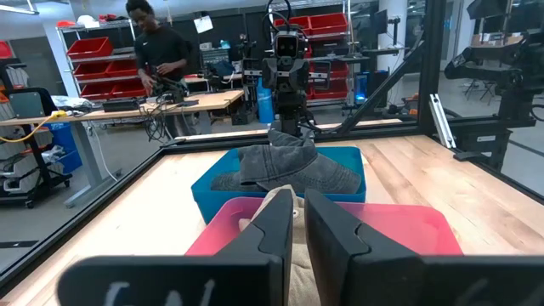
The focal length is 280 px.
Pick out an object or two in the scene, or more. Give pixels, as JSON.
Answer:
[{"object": "person", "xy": [157, 55]}]

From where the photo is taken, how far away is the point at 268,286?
0.116 ft

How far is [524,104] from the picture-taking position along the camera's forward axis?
2.344 feet

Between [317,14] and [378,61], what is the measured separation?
122.0 cm

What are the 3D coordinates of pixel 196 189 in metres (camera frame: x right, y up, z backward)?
(-0.122, -0.052, -0.432)

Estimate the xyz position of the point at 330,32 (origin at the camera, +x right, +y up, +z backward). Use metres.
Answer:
(0.784, 1.729, -3.852)

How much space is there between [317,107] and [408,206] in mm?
3861

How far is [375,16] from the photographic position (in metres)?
3.613

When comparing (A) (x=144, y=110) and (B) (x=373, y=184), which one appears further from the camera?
(A) (x=144, y=110)

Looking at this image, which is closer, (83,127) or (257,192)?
(257,192)

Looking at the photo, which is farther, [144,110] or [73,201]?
[73,201]

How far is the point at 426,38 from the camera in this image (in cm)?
67.2

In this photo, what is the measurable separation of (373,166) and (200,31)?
4.688 meters

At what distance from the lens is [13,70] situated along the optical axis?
236.5 centimetres

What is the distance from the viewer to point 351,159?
0.502 m

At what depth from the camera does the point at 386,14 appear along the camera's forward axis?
3579 millimetres

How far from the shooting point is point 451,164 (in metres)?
0.567

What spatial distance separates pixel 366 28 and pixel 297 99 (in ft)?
11.729
